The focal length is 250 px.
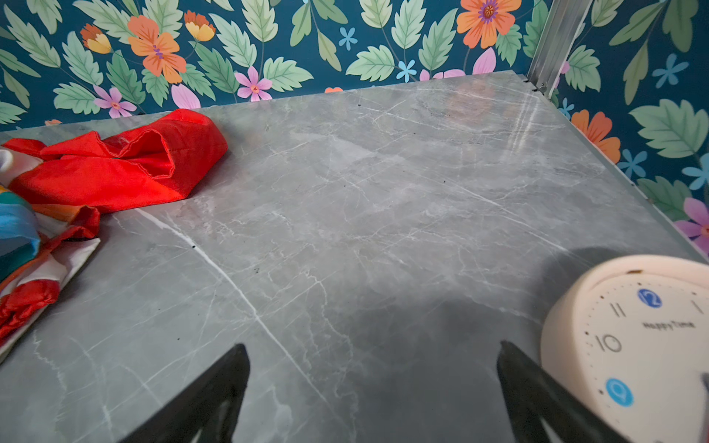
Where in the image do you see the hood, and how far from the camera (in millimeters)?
(115, 165), 245 millimeters

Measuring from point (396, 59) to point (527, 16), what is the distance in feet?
0.621

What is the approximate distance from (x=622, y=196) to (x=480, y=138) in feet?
0.452

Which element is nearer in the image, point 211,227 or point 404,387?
point 404,387

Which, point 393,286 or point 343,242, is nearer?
point 393,286

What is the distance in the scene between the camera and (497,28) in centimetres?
35.9

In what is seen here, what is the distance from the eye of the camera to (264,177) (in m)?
0.286

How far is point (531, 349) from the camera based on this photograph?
6.19 inches

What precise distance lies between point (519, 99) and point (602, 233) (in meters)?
0.219

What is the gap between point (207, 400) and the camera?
0.079 meters

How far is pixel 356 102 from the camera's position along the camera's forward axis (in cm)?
38.1

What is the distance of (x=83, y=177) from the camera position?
0.250m

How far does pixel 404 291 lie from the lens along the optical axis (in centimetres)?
18.7

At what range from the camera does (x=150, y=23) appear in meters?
0.342

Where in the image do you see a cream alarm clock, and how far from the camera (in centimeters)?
(633, 337), 12.9 centimeters

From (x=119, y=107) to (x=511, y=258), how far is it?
1.984ft

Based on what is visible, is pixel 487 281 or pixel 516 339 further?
pixel 487 281

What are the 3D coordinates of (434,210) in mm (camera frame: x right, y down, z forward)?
(69, -6, 232)

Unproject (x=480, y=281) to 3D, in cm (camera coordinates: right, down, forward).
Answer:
(9.0, 4.5, 18.7)
